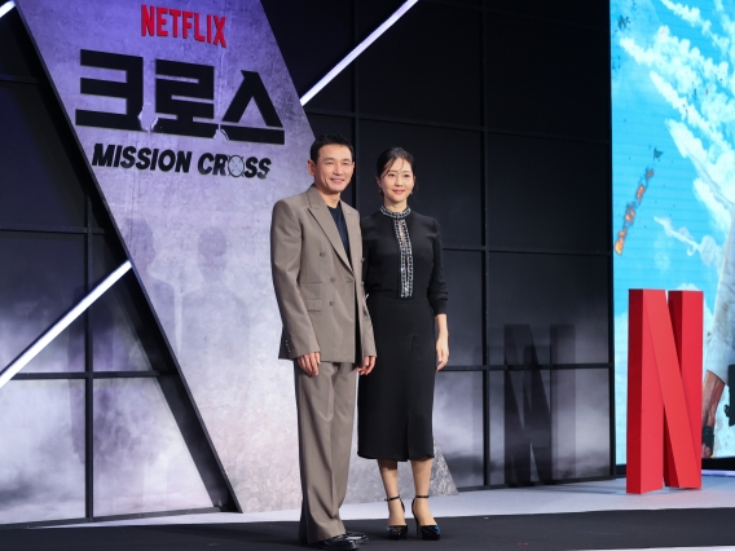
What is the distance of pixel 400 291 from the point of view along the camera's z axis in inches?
198

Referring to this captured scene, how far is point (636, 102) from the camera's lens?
7.95m

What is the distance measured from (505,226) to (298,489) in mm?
2166

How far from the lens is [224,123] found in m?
6.28

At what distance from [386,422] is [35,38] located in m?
2.57

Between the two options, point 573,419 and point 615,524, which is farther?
point 573,419

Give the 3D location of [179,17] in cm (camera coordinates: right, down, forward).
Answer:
(-99, -135, 617)

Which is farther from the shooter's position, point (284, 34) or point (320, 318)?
point (284, 34)

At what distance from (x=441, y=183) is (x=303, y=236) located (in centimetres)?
256

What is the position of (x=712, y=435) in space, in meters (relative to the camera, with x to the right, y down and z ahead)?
(2.39, 1.11, 8.20)

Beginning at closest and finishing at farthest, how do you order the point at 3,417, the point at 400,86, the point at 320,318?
the point at 320,318
the point at 3,417
the point at 400,86

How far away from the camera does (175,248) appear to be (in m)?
6.05

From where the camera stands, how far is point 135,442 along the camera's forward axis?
5.98 metres

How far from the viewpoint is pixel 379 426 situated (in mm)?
4954

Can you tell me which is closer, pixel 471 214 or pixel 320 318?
pixel 320 318

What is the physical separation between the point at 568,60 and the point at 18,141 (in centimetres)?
366

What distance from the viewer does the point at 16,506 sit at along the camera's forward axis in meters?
5.60

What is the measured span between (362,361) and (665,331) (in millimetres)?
2714

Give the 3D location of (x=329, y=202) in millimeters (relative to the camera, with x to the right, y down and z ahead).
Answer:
(-157, -300, 4831)

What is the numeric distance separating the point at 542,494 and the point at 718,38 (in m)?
3.69

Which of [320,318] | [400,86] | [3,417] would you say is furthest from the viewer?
[400,86]

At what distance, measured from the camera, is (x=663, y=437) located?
22.6 feet

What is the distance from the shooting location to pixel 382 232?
506cm
